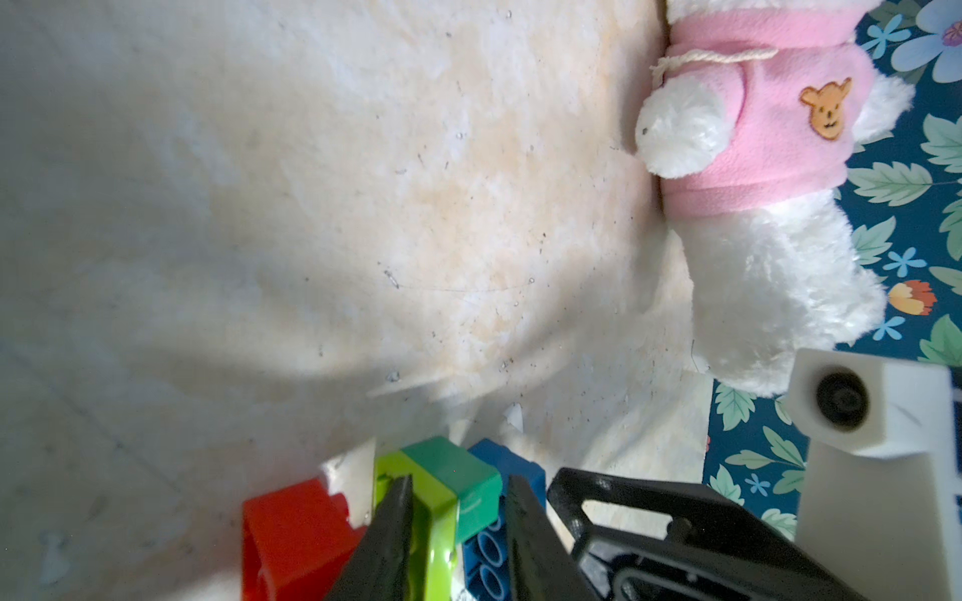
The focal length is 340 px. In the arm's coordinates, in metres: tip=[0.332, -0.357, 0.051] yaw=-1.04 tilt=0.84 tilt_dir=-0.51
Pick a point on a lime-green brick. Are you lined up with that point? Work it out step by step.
Lime-green brick: pixel (442, 513)
Where the gripper would land if it went straight down: (462, 490)
Gap right in the picture ≈ -0.007 m
Gap up in the picture ≈ -0.003 m
Picture right, in the arm's axes = (cos(yaw), sin(yaw)) = (cos(-1.04), sin(-1.04)) = (0.506, -0.862)
Picture up, in the arm's axes = (-sin(yaw), cos(yaw)) = (0.862, 0.506)
Move = gap right * picture right + gap up * picture up = -0.007 * (0.506, -0.862) + (-0.003) * (0.862, 0.506) = (-0.006, 0.005) m
Goal = tip + move = (0.332, -0.357) + (-0.006, 0.005) = (0.326, -0.352) m
Length of the move = sqrt((-0.006)^2 + 0.005^2) = 0.008 m
Lined up (within 0.02 m)? 0.008 < 0.02, so yes
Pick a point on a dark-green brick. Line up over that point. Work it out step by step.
Dark-green brick: pixel (457, 471)
Where the gripper would land if it went straight down: (462, 490)
Gap right in the picture ≈ 0.007 m
Gap up in the picture ≈ 0.000 m
Picture right, in the arm's axes = (cos(yaw), sin(yaw)) = (cos(-1.04), sin(-1.04)) = (0.506, -0.862)
Picture up, in the arm's axes = (-sin(yaw), cos(yaw)) = (0.862, 0.506)
Move = gap right * picture right + gap up * picture up = 0.007 * (0.506, -0.862) + 0.000 * (0.862, 0.506) = (0.004, -0.006) m
Goal = tip + move = (0.332, -0.357) + (0.004, -0.006) = (0.336, -0.363) m
Length of the move = sqrt(0.004^2 + (-0.006)^2) = 0.007 m
Lined up to begin with (within 0.02 m)? 0.007 < 0.02, so yes
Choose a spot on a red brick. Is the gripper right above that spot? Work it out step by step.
Red brick: pixel (291, 530)
Where the gripper would land if it went straight down: (462, 490)
Gap right in the picture ≈ -0.039 m
Gap up in the picture ≈ 0.000 m
Picture right, in the arm's axes = (cos(yaw), sin(yaw)) = (cos(-1.04), sin(-1.04)) = (0.506, -0.862)
Picture up, in the arm's axes = (-sin(yaw), cos(yaw)) = (0.862, 0.506)
Move = gap right * picture right + gap up * picture up = -0.039 * (0.506, -0.862) + 0.000 * (0.862, 0.506) = (-0.020, 0.034) m
Goal = tip + move = (0.332, -0.357) + (-0.020, 0.034) = (0.312, -0.323) m
Length of the move = sqrt((-0.020)^2 + 0.034^2) = 0.039 m
Lined up (within 0.02 m)? 0.039 >= 0.02, so no
